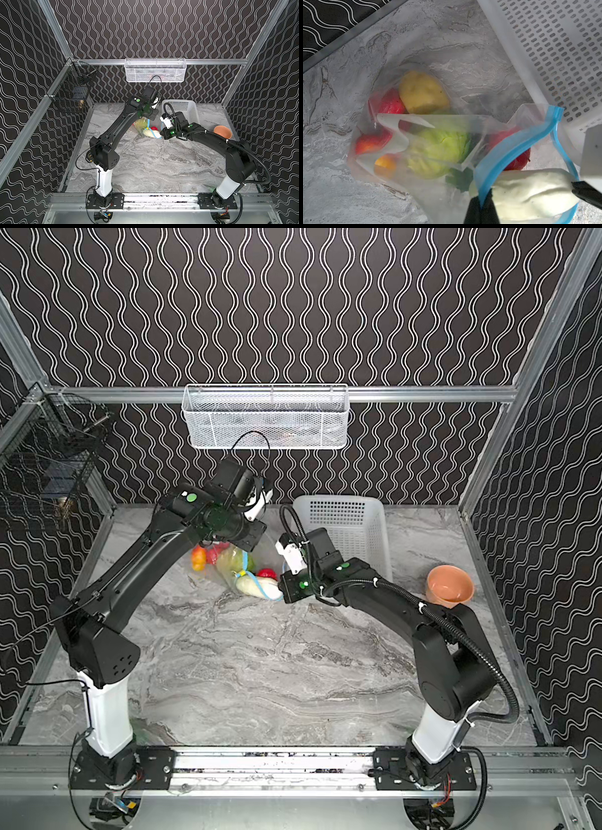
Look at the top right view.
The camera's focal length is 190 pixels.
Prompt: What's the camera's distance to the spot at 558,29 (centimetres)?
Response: about 30.4 cm

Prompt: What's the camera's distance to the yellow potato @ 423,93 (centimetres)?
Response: about 34.9 cm

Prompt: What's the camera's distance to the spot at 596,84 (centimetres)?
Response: about 28.4 cm

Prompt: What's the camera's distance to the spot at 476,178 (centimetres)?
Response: about 10.2 cm

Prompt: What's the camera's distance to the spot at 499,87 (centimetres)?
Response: about 33.4 cm

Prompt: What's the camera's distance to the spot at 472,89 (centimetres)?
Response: about 34.8 cm

